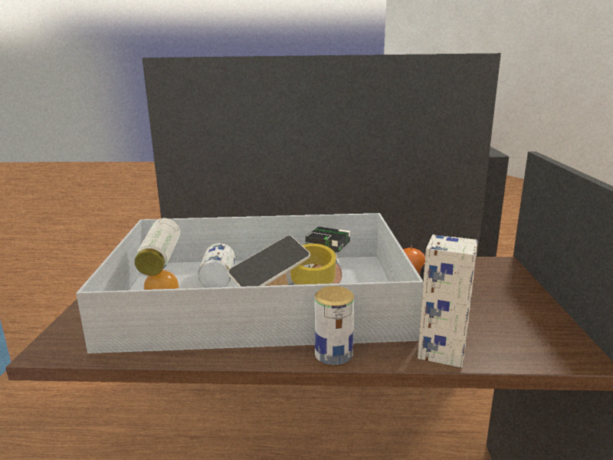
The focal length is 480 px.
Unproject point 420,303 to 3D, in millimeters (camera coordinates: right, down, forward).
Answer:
(204, 131, 865)

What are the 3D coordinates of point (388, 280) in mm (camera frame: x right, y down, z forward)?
(191, 116, 1120)

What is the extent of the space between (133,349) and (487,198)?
1.65m

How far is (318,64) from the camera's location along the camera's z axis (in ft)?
4.76

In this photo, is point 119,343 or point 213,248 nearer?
point 119,343

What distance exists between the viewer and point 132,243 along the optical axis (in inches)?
44.29

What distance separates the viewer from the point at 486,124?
58.55 inches

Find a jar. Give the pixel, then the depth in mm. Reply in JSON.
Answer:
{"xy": [157, 247], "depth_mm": 981}

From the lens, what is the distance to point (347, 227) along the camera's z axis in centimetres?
123.1

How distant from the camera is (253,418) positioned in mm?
1604

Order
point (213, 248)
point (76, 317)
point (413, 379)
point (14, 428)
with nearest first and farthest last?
1. point (413, 379)
2. point (76, 317)
3. point (213, 248)
4. point (14, 428)

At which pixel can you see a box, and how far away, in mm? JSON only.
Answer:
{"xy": [329, 238], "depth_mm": 1108}

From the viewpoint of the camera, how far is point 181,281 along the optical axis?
3.718 ft

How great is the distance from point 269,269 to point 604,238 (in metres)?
0.61

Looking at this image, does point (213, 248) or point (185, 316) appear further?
point (213, 248)

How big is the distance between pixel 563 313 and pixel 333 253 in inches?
18.93

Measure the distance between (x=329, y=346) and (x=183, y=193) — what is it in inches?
38.06

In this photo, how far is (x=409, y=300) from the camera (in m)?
0.86

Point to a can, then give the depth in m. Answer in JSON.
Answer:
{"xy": [334, 325], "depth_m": 0.791}

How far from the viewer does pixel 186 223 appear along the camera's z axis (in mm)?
1207
